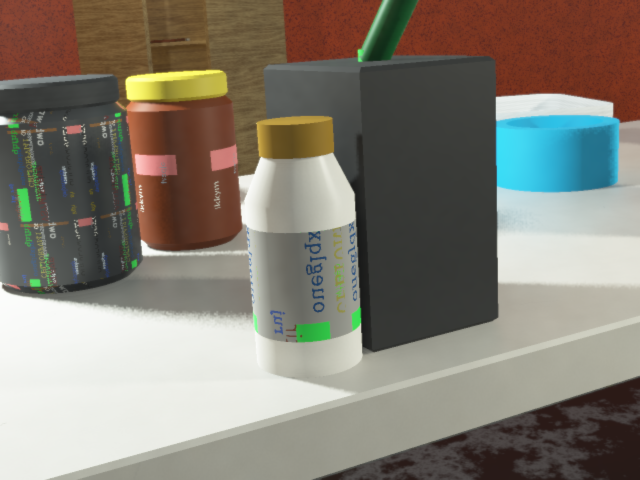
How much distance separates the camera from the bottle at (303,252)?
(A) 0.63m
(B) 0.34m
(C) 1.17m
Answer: (B) 0.34m
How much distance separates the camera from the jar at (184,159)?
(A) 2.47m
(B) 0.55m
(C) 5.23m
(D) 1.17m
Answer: (B) 0.55m
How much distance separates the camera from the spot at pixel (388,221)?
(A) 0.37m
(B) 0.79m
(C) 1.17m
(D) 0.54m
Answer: (A) 0.37m
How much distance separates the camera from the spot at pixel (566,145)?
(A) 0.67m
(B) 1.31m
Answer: (A) 0.67m
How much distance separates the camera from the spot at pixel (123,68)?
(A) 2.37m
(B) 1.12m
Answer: (A) 2.37m
